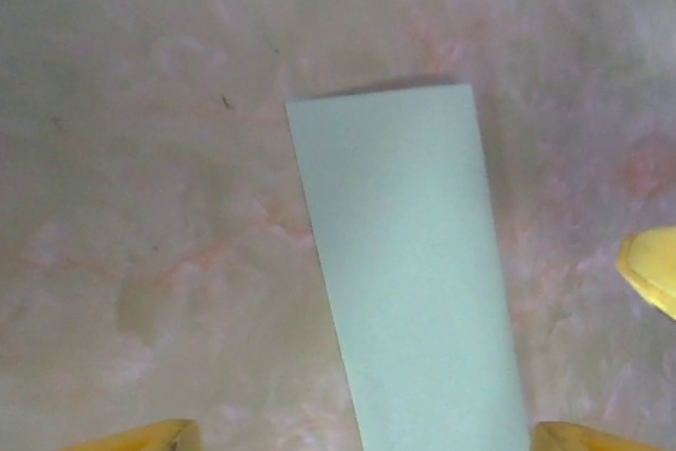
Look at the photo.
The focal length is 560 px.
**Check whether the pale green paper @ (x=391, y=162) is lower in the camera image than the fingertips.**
No.

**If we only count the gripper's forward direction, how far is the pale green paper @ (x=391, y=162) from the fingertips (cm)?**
Still 15.1 centimetres.

